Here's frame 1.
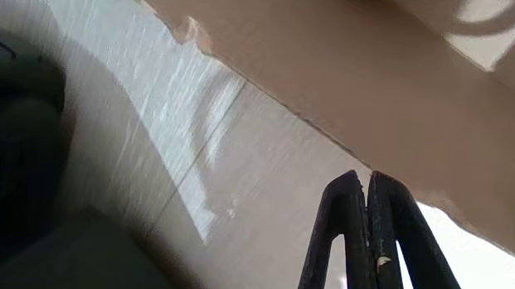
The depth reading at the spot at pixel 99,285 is 35 centimetres.
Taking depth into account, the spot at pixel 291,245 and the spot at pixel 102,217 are 14 centimetres apart.
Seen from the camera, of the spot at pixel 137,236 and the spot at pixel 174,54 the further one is the spot at pixel 137,236.
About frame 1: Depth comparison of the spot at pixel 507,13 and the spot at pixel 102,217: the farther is the spot at pixel 102,217.
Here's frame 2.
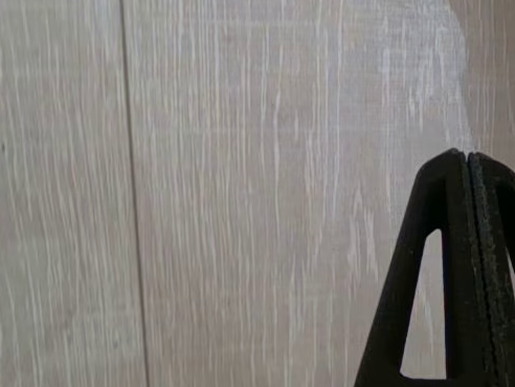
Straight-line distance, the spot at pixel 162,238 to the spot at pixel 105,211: 2 centimetres.
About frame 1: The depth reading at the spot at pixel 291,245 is 38 centimetres.
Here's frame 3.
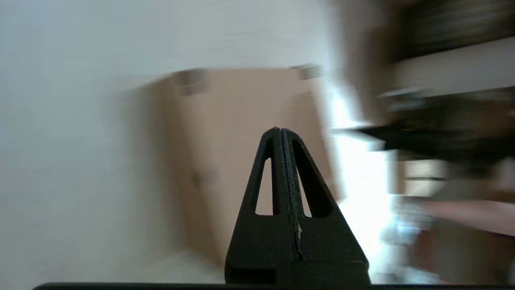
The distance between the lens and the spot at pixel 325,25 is 71 centimetres.
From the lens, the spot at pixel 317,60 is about 65 centimetres away.
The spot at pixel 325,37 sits 69 centimetres from the camera.
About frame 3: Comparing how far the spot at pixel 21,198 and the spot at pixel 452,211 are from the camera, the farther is the spot at pixel 452,211.
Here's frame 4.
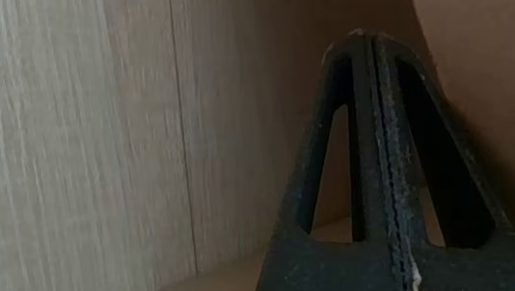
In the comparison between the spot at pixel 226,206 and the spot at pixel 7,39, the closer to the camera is the spot at pixel 7,39.
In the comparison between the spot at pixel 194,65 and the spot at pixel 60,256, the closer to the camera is the spot at pixel 60,256.
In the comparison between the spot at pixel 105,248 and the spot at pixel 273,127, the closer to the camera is the spot at pixel 105,248.
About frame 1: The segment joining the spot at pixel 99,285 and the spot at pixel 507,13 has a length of 28 centimetres.
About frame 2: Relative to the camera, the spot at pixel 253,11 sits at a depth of 25 centimetres.
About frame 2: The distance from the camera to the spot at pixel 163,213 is 26 centimetres.
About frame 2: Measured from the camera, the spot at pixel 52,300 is 27 centimetres away.
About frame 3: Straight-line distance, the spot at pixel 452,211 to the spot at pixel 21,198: 107 centimetres.
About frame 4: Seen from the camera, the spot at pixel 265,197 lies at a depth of 23 centimetres.
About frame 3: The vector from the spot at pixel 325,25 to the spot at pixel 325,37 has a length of 5 centimetres.
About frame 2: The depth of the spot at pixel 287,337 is 28 centimetres.
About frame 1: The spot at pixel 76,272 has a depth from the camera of 34 centimetres.
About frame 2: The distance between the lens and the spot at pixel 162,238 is 27 centimetres.
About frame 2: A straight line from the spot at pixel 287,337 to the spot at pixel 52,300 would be 9 centimetres long.
